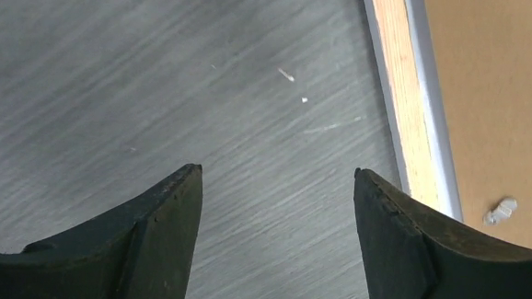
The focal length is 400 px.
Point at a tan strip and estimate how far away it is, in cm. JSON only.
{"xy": [404, 95], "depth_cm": 22.5}
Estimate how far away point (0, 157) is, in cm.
23.4
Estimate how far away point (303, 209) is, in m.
0.250
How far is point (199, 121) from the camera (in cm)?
23.0
